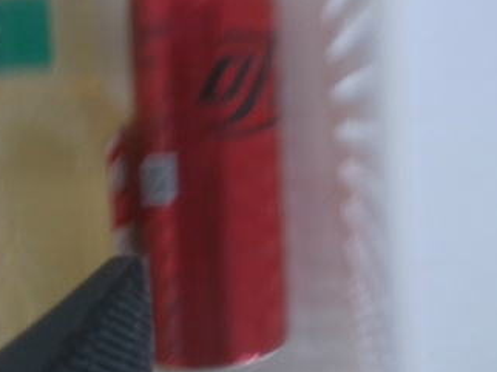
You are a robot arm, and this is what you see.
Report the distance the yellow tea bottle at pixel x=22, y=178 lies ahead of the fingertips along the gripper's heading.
Estimated 10.4 cm.
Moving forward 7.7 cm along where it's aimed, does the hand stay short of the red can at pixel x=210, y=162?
Yep.
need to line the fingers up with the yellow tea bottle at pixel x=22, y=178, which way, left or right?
left
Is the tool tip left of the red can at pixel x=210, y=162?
Nope.
